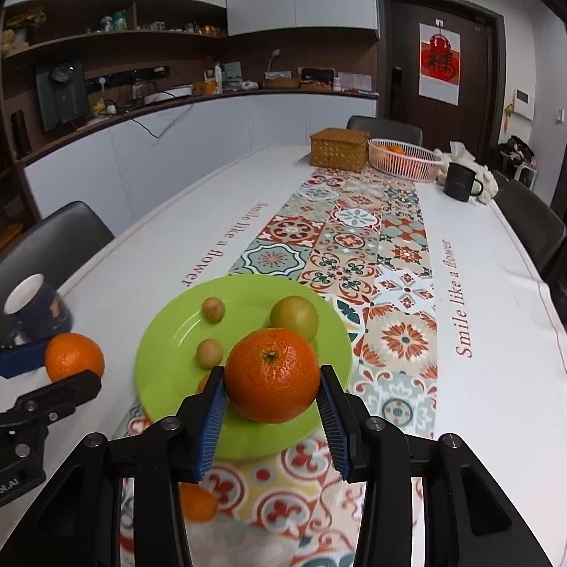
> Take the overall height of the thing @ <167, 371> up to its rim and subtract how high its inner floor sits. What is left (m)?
approximately 0.016 m
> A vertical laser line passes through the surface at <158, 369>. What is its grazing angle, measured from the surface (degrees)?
approximately 69°
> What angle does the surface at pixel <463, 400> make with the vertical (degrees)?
approximately 90°
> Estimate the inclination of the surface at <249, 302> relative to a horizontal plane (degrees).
approximately 20°
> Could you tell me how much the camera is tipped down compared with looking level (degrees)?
approximately 41°
